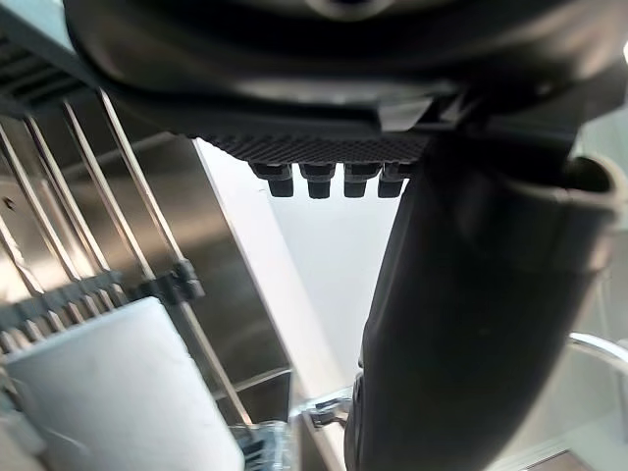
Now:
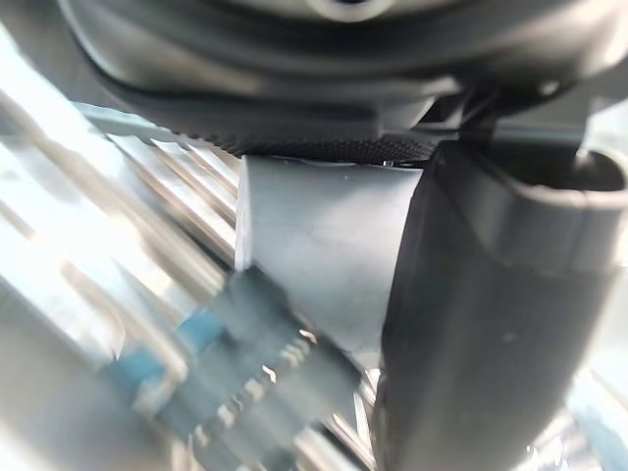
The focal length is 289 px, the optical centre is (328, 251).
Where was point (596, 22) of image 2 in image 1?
on the gripper
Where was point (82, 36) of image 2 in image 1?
on the gripper
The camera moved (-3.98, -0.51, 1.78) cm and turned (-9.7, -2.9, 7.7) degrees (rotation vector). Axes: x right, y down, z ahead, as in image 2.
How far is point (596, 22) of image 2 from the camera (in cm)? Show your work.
Same point in image 1: it moves with the camera, so can't triangulate
Depth by eye: about 3.7 cm
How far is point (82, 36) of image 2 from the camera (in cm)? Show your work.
Same point in image 1: it moves with the camera, so can't triangulate
Depth by eye: about 4.1 cm
